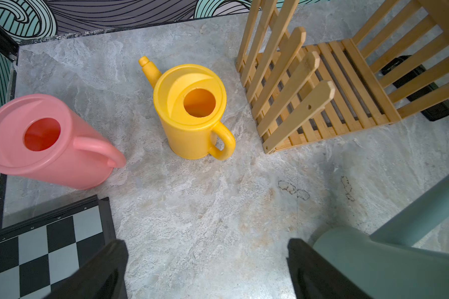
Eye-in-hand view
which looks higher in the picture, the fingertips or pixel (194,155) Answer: In the picture, pixel (194,155) appears higher than the fingertips.
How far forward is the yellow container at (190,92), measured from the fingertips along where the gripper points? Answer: 0.165 meters in the pointing direction.
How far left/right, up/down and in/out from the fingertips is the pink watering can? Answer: The pink watering can is 0.205 meters left, 0.004 meters up and 0.125 meters forward.
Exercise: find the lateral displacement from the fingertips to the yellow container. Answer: My estimate is 0.021 meters left.
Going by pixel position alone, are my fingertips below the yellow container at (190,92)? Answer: Yes.
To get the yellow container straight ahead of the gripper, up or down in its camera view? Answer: The gripper should go up.
